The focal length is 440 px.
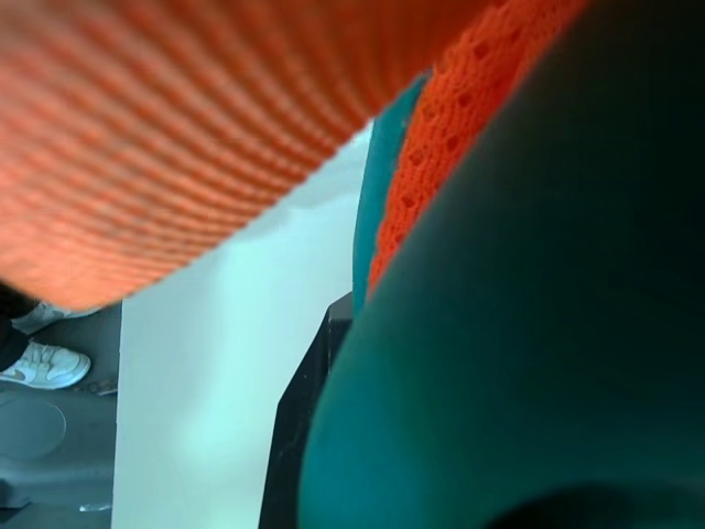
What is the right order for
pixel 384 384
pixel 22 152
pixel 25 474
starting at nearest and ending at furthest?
pixel 22 152 → pixel 384 384 → pixel 25 474

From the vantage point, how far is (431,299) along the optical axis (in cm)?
6.3

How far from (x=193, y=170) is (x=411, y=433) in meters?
0.047

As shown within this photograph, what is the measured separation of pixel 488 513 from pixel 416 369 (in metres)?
0.022

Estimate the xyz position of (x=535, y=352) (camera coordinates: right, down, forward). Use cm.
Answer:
(2.5, 1.2, 5.7)

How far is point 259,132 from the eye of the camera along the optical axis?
55 mm

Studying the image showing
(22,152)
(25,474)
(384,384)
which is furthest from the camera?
(25,474)

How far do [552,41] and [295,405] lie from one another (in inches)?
2.90

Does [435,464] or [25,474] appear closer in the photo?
[435,464]

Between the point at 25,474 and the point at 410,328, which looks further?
the point at 25,474

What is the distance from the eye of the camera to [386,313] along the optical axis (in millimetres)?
69

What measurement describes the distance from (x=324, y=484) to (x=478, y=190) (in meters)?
0.052

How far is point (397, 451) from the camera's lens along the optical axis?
0.208 feet

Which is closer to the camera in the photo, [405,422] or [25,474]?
[405,422]

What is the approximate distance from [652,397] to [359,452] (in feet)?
0.132

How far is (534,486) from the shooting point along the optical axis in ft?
0.190

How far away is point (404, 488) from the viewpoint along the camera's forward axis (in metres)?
0.063

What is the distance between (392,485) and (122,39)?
0.065 metres

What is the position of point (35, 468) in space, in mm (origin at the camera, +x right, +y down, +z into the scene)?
(-230, 151, 318)

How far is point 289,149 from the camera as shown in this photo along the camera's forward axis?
0.059 m

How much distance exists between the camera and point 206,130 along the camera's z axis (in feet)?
0.170

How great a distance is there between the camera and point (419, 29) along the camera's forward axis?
1.92 inches

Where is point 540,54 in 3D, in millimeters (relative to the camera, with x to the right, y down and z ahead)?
(28, -30, 62)
